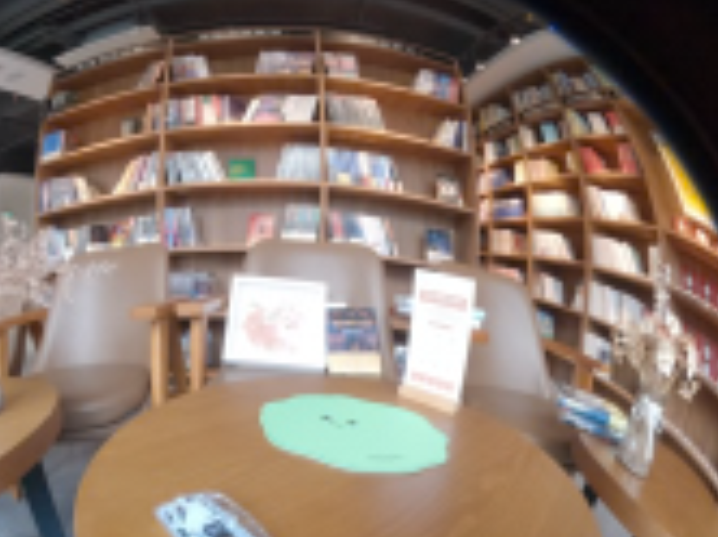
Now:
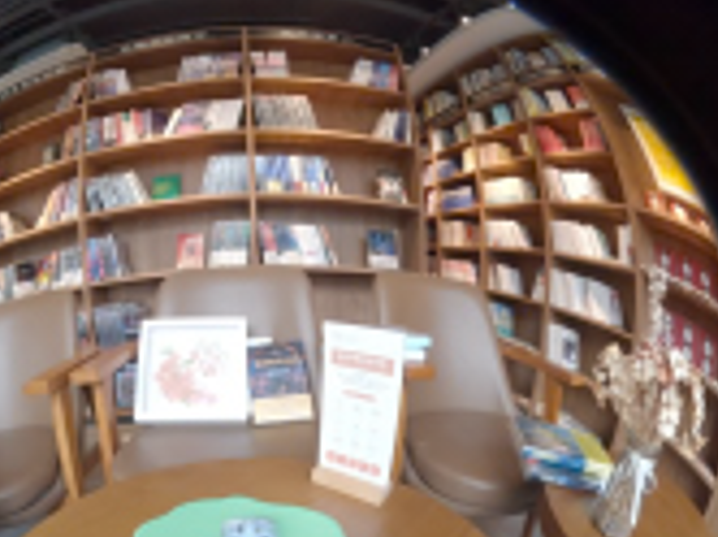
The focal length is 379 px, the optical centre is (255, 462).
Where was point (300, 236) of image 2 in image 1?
[365, 226]
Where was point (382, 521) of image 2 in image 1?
[457, 423]
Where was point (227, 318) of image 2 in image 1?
[308, 282]
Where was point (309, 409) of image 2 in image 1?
[378, 366]
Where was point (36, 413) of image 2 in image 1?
[121, 351]
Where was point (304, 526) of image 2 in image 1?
[398, 416]
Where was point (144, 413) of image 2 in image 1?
[232, 354]
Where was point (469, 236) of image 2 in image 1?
[517, 245]
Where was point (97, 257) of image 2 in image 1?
[173, 226]
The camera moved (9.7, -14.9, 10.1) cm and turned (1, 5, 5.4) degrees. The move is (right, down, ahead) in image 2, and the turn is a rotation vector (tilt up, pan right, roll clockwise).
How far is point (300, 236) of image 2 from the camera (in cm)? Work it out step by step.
In image 1: (365, 226)
Lens distortion: too large to triangulate
Depth by eye ≈ 163.9 cm
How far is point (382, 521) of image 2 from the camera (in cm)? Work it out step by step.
In image 1: (457, 423)
Lens distortion: too large to triangulate
Depth by eye ≈ 44.3 cm
